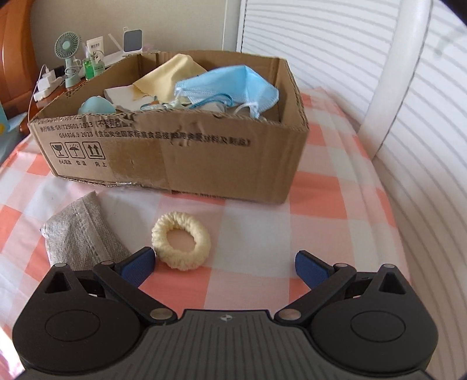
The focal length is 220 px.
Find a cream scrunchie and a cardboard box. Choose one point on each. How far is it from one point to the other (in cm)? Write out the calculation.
Cream scrunchie: at (177, 259), depth: about 14.2 cm
Cardboard box: at (197, 152), depth: about 14.7 cm
Offset in the image plane: about 7.4 cm
Depth offset = 14.7 - 14.2 = 0.5 cm
Straight-line distance = sqrt(offset in the image plane^2 + depth offset^2) = sqrt(7.4^2 + 0.5^2) = 7.4 cm
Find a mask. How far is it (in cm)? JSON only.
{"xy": [239, 82], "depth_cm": 24.9}
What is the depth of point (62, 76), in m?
0.550
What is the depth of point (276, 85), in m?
0.317
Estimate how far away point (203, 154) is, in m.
0.147
